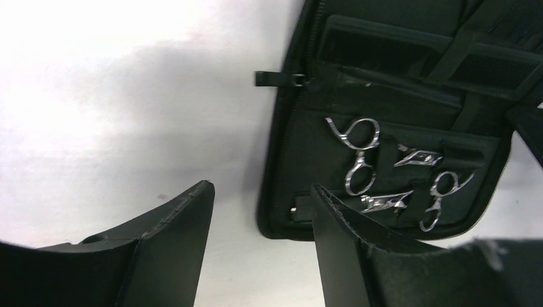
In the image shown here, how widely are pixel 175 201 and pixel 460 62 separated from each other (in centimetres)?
21.0

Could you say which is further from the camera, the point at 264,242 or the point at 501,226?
the point at 501,226

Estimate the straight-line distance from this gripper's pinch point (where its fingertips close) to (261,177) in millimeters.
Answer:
36

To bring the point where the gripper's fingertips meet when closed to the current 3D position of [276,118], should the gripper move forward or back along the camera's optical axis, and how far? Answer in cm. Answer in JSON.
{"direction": "forward", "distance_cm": 2.5}

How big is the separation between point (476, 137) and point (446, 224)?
8.5 cm

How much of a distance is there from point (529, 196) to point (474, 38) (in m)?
0.218

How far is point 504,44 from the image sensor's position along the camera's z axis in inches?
7.74

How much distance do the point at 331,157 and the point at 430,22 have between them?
109mm

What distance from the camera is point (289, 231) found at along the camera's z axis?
0.675 ft

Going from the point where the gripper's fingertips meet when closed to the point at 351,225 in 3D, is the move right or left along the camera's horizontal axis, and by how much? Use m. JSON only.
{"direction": "right", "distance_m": 0.031}

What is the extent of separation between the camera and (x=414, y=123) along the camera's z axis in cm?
20.8

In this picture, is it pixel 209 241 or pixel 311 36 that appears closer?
pixel 311 36

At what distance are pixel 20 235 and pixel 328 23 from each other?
209 mm

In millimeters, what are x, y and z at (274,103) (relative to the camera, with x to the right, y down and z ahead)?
(3, -33, 171)

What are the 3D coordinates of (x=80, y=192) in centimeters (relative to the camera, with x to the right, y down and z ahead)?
(-10.5, 2.0, 15.2)

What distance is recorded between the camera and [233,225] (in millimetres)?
190

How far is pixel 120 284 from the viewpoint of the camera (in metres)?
0.061

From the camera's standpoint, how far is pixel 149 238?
0.076 m

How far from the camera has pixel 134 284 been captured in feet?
0.216

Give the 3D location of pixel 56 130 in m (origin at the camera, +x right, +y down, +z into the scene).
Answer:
(-0.108, -0.014, 0.138)

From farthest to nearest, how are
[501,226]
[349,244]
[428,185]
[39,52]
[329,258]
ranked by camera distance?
1. [501,226]
2. [428,185]
3. [39,52]
4. [329,258]
5. [349,244]

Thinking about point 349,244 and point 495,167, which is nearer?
point 349,244

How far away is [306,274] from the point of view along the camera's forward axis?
22.8 cm

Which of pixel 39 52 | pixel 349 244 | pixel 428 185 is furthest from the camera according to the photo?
pixel 428 185

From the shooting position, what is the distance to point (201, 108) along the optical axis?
0.158 metres

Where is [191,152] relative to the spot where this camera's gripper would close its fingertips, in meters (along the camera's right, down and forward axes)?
(-0.042, -0.020, 0.015)
